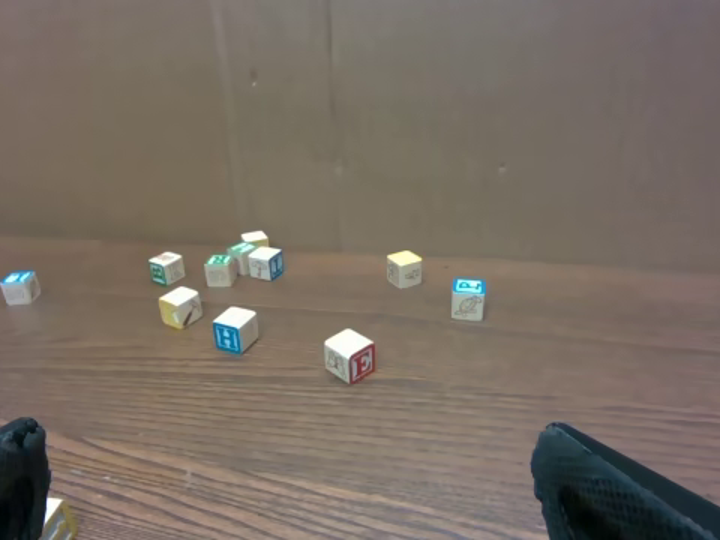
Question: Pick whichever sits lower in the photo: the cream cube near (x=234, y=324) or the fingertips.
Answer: The fingertips.

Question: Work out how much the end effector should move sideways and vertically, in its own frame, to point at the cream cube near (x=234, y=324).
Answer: Left: 0.063 m, then down: 0.161 m.

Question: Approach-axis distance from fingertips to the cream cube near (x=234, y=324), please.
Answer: 0.312 m.

